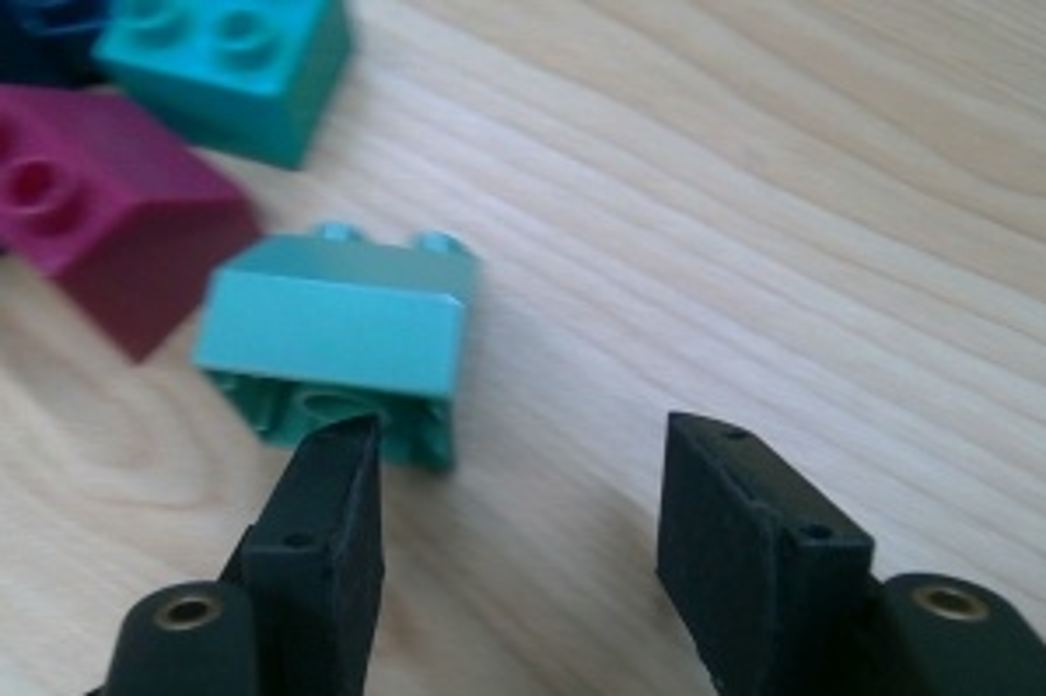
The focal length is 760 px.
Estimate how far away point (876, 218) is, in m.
0.13
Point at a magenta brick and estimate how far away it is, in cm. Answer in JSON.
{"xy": [89, 190], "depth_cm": 9.9}
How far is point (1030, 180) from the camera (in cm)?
13.3
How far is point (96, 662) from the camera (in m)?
0.11
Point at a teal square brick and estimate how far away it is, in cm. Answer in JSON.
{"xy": [334, 309], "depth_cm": 9.8}
